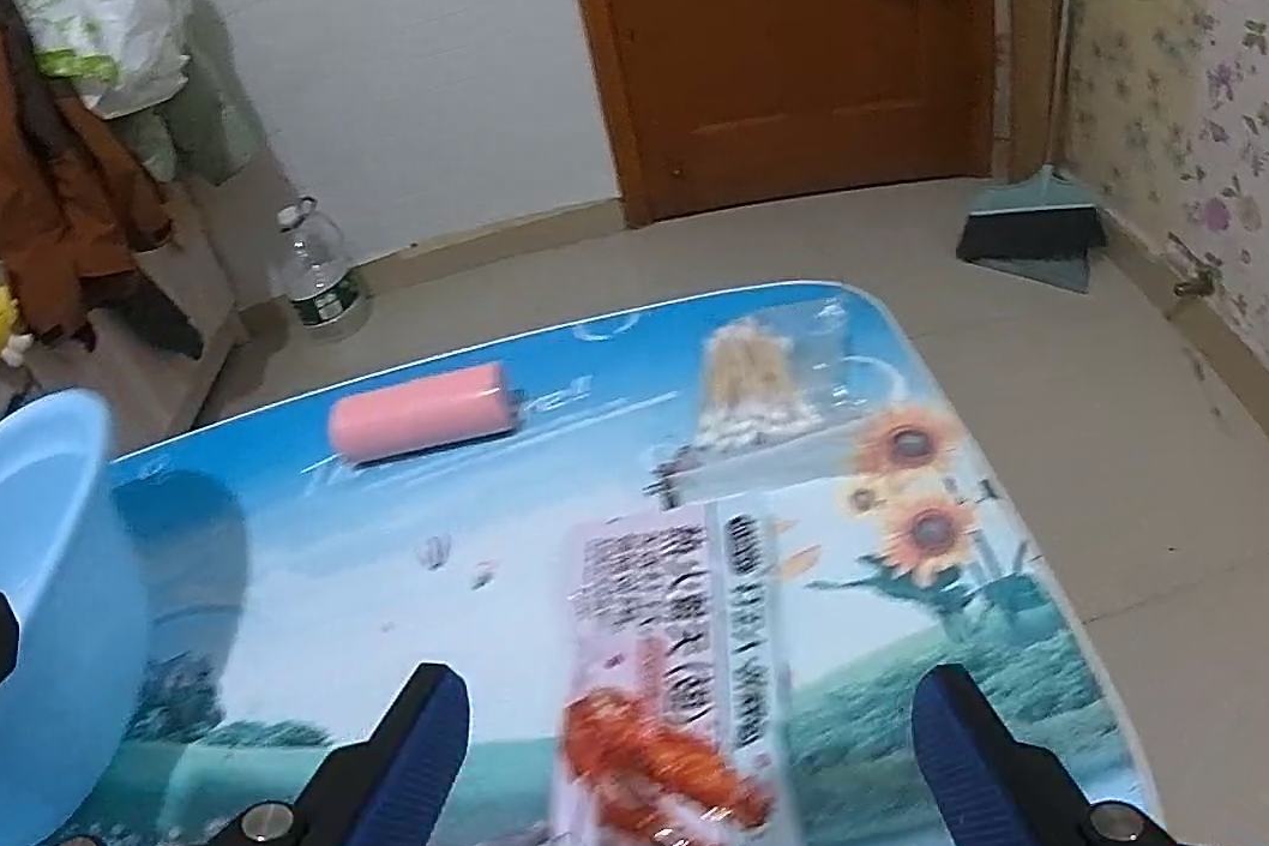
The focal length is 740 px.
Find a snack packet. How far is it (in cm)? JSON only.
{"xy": [677, 829], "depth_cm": 18.8}
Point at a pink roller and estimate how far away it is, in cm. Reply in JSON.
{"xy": [450, 407], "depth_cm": 32.3}
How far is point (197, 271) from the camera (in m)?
1.35
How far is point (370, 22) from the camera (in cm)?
118.5
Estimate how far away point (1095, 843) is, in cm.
6.3
